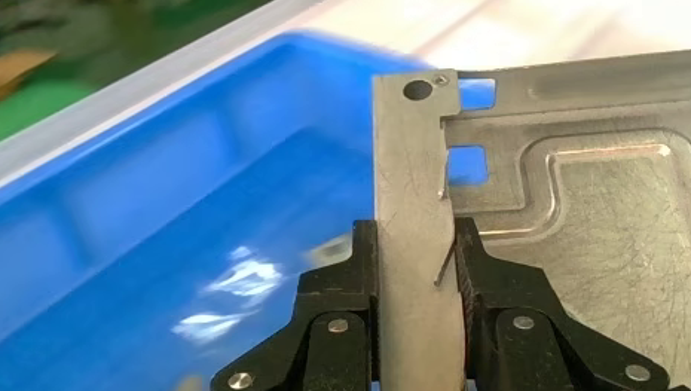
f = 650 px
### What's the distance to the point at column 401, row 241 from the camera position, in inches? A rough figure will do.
Approximately 7 inches

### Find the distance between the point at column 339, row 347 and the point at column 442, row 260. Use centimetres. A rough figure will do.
Approximately 5 centimetres

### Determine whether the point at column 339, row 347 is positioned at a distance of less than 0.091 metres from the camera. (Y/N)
N

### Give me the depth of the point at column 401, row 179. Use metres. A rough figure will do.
Approximately 0.18 metres

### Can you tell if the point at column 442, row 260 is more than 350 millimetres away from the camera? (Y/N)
N

